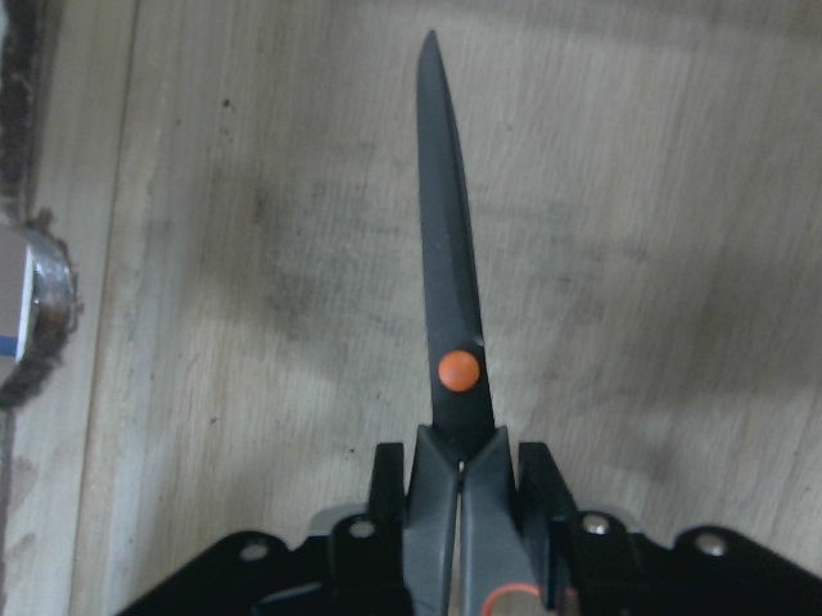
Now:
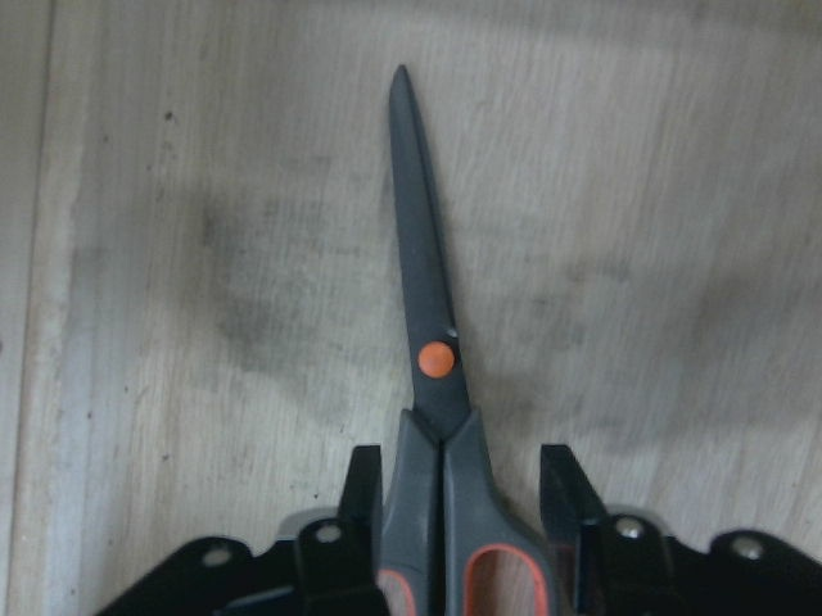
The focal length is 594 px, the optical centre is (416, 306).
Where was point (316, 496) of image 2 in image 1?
[354, 457]
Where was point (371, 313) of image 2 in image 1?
[409, 288]
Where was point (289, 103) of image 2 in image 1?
[338, 93]
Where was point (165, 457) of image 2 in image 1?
[212, 420]
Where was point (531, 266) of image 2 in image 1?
[557, 246]
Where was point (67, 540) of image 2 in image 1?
[129, 492]
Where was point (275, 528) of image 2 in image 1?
[315, 486]
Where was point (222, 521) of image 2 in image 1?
[265, 481]
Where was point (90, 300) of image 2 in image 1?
[157, 270]
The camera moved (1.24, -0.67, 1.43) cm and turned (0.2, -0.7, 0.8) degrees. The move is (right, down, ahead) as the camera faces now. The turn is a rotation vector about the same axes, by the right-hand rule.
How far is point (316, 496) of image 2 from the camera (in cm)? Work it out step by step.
In image 1: (354, 457)
Lens distortion: small
Corrected for the turn = (354, 457) rotated by (-0.2, 0.7, -0.8) degrees = (363, 460)
Parallax in x = 363 - 316 = 47 px
Pixels from centre = 363 - 416 = -53 px
Depth = (focal length × move right - pixels from centre × move ahead) / parallax = (594 × 1.24 - (-53) × 1.43) / 47 = (736.56 - (-75.79)) / 47 = 812.35 / 47 = 17.3 cm
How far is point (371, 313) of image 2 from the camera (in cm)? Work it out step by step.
In image 1: (409, 288)
Lens distortion: small
Corrected for the turn = (409, 288) rotated by (-0.2, 0.7, -0.8) degrees = (416, 290)
Parallax in x = 416 - 371 = 45 px
Pixels from centre = 416 - 416 = 0 px
Depth = (focal length × move right - pixels from centre × move ahead) / parallax = (594 × 1.24 - 0 × 1.43) / 45 = (736.56 - 0) / 45 = 736.56 / 45 = 16.4 cm
